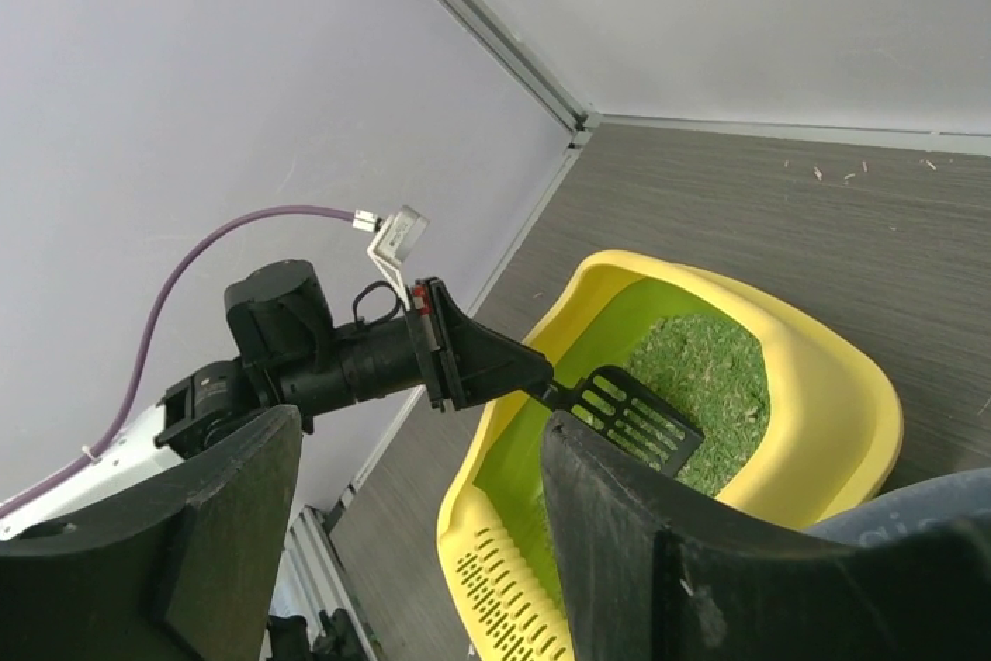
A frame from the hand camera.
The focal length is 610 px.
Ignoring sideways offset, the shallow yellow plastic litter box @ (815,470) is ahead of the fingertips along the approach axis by 9 centimetres.
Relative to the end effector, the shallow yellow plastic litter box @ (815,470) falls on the right.
